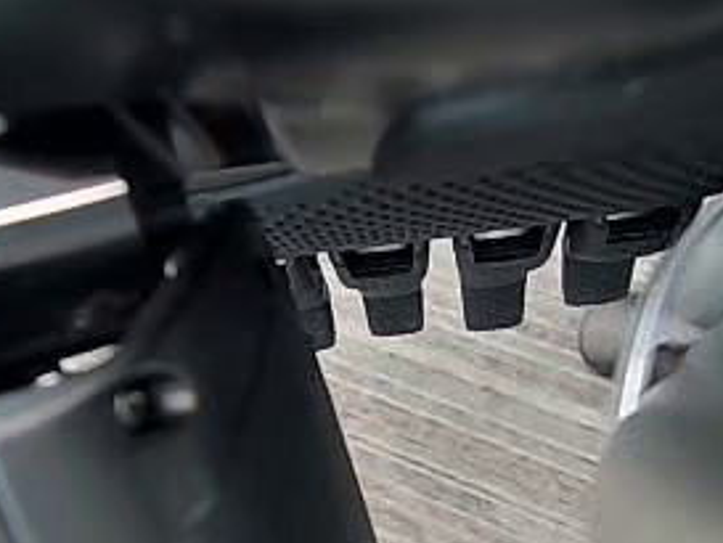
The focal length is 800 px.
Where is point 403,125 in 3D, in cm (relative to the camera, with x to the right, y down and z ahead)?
(0.3, -1.1, 6.6)

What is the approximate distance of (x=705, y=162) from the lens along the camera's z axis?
7.7cm

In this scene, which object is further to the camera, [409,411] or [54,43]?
[409,411]

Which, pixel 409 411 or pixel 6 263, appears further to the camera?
pixel 409 411

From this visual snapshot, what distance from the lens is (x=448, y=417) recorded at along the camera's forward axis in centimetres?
62.4

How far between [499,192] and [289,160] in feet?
0.08

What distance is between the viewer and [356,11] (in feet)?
0.18

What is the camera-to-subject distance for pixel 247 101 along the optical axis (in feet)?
0.20

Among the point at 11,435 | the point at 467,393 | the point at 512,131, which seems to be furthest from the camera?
the point at 467,393

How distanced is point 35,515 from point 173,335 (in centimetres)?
1.4

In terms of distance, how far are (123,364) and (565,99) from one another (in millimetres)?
38

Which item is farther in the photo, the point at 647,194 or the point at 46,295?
the point at 647,194

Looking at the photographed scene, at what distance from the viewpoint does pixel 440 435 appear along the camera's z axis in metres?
0.62

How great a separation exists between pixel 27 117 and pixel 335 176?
0.03 m

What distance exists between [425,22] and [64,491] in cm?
3.7

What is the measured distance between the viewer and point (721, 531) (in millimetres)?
117

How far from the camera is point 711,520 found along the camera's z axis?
0.12 m

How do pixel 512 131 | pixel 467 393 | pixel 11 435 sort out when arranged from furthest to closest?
pixel 467 393
pixel 512 131
pixel 11 435

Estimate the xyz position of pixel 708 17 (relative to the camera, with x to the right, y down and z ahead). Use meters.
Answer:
(0.022, -0.016, 0.055)

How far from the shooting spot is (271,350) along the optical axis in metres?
0.06

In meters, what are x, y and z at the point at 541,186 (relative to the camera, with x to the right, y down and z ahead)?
(0.018, -0.008, 0.083)

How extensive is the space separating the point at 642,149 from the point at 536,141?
0.036 ft

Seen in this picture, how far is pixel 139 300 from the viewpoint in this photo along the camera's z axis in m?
0.06
